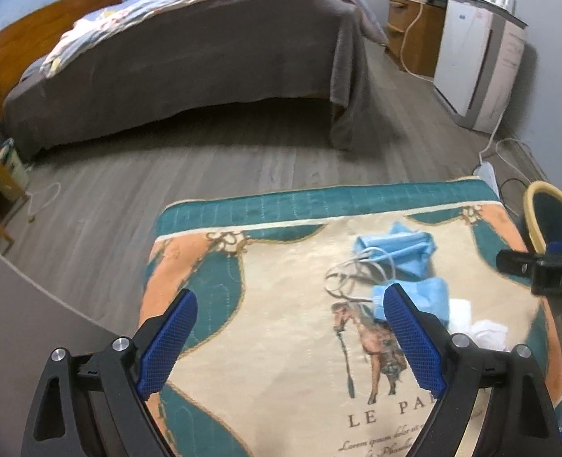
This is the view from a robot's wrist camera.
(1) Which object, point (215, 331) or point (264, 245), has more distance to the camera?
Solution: point (264, 245)
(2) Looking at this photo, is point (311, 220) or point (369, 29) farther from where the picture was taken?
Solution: point (369, 29)
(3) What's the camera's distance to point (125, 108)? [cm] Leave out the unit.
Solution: 74.1
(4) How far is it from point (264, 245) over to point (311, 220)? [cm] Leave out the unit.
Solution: 6.1
